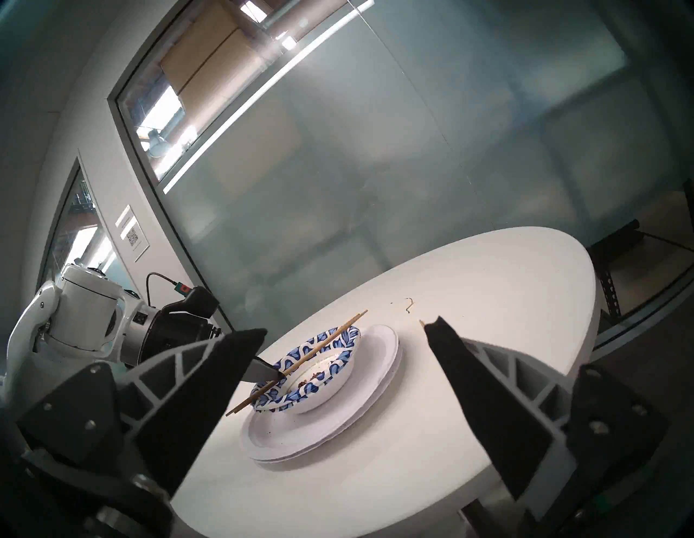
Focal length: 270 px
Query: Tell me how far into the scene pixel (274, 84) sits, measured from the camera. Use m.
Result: 1.041
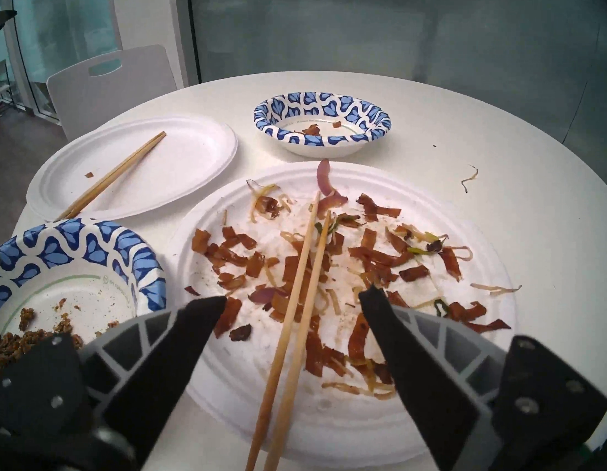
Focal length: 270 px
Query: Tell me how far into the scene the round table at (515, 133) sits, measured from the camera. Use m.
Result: 0.454
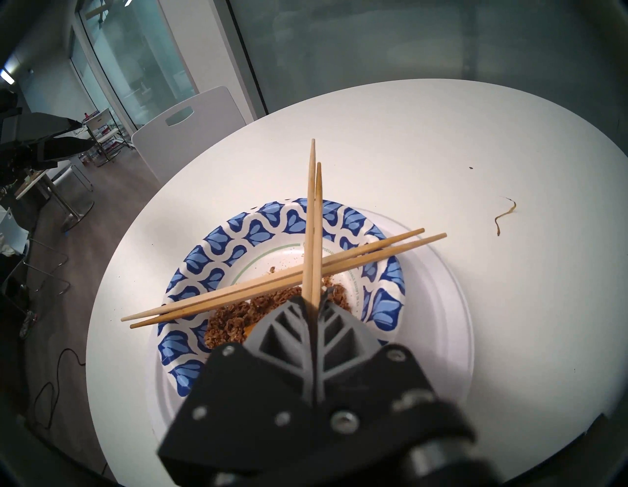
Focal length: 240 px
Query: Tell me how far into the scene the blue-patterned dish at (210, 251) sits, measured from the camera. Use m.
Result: 0.215
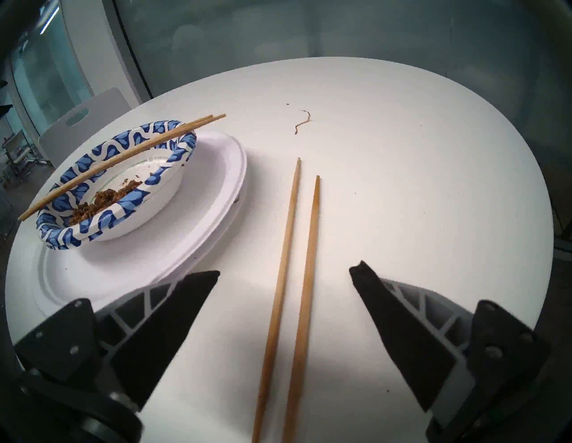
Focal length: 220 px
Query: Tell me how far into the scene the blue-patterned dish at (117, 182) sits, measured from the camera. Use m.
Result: 0.245
